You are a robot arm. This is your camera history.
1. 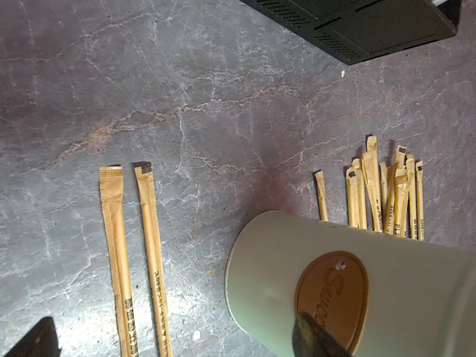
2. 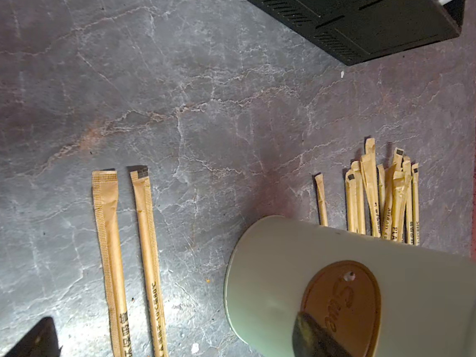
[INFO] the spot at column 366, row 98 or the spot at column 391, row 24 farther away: The spot at column 366, row 98.
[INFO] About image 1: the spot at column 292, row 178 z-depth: 0.29m.
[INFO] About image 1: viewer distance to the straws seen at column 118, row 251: 0.17m.
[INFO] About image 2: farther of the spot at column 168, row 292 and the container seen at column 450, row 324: The spot at column 168, row 292.
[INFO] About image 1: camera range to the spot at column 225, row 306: 0.24m.
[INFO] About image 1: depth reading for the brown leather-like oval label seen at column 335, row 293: 0.18m.
